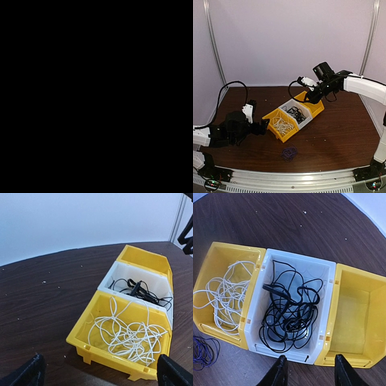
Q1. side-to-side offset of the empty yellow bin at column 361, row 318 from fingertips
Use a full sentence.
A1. The lateral move that lines the hand up with the empty yellow bin at column 361, row 318 is 4.5 inches right.

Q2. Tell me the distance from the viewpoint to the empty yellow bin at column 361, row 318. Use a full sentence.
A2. The empty yellow bin at column 361, row 318 is at a depth of 11.2 inches.

